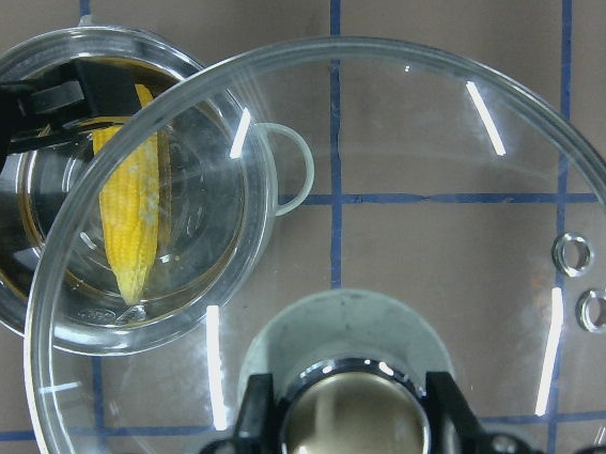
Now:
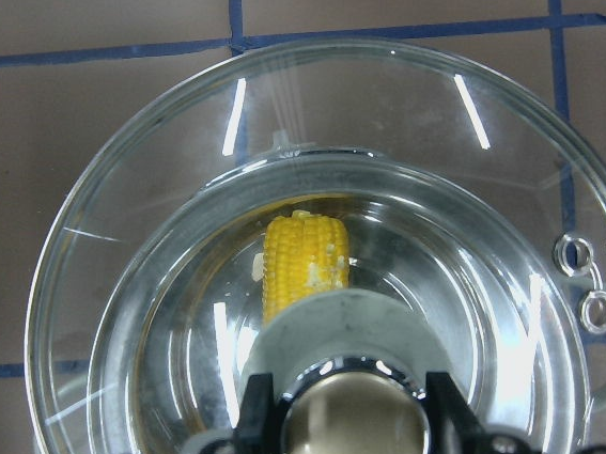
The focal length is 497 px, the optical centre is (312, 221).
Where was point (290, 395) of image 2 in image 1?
moved
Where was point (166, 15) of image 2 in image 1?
out of view
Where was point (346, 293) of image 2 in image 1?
moved
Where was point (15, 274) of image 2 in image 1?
out of view
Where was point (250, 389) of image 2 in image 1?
on the gripper
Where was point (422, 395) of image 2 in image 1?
moved
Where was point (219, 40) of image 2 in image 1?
out of view
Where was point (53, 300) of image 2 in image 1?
out of view
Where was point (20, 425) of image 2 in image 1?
out of view
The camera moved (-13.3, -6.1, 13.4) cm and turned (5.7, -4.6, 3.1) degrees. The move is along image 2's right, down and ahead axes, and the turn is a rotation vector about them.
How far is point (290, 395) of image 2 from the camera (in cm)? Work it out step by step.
In image 1: it moved, so can't triangulate
Estimated depth ≈ 13.6 cm
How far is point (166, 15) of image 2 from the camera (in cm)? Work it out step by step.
In image 1: out of view, so can't triangulate
Estimated depth ≈ 37.8 cm
